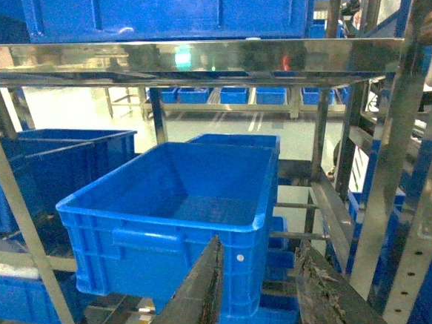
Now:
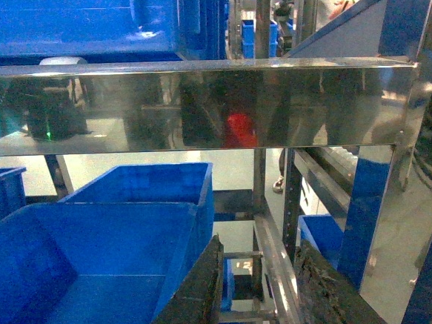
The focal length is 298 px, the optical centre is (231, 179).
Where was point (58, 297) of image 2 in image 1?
[177, 205]
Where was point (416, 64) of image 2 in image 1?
[404, 38]
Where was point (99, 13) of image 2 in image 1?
[271, 20]
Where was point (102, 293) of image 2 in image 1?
[205, 206]
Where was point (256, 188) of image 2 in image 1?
[314, 161]
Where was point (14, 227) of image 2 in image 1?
[158, 154]
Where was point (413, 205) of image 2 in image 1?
[403, 104]
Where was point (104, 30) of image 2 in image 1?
[271, 27]
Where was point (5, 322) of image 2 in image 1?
[150, 211]
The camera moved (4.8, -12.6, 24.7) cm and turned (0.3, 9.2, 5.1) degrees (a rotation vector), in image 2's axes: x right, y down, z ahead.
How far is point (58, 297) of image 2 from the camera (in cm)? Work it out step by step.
In image 1: (177, 205)
Lens distortion: small
Without the rotation = (177, 205) rotated by (-0.3, -9.2, -5.1) degrees = (128, 215)
Disparity in y = 215 − 297 = -82 px
Pixels from centre = 215 − 179 = 36 px
Depth = (focal length × move down − pixels from centre × move ahead) / disparity = (298 × (-12.6) − 36 × 24.7) / (-82) = (-3754.8 − 889.2) / (-82) = -4644 / (-82) = 56.6 cm
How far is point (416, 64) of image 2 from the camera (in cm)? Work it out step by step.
In image 1: (404, 38)
Lens distortion: small
Without the rotation = (404, 38) rotated by (-0.3, -9.2, -5.1) degrees = (333, 38)
Disparity in x = 333 − 416 = -83 px
Pixels from centre = 333 − 231 = 102 px
Depth = (focal length × move right − pixels from centre × move ahead) / disparity = (298 × 4.8 − 102 × 24.7) / (-83) = (1430.4 − 2519.4) / (-83) = -1089 / (-83) = 13.1 cm
